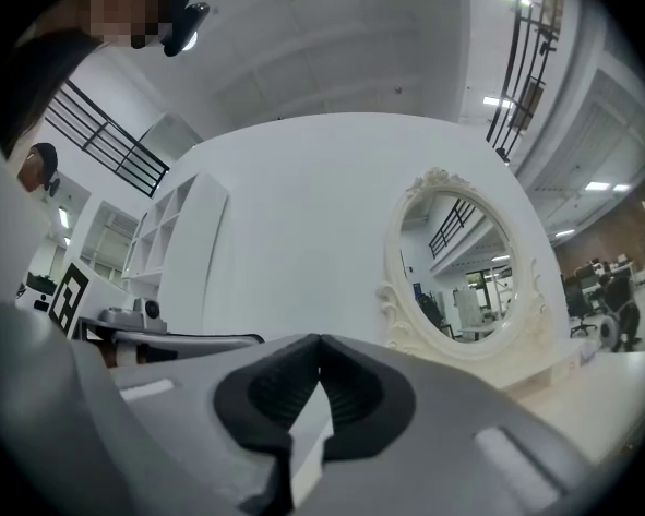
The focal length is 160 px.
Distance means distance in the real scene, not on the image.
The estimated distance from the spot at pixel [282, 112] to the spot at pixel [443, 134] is one hundred ninety-three inches.
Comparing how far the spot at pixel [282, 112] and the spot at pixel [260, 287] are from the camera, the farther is the spot at pixel [282, 112].
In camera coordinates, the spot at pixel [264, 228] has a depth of thirty-one inches.
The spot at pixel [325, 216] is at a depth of twenty-eight inches.
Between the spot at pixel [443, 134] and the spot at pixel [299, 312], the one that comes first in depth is the spot at pixel [299, 312].
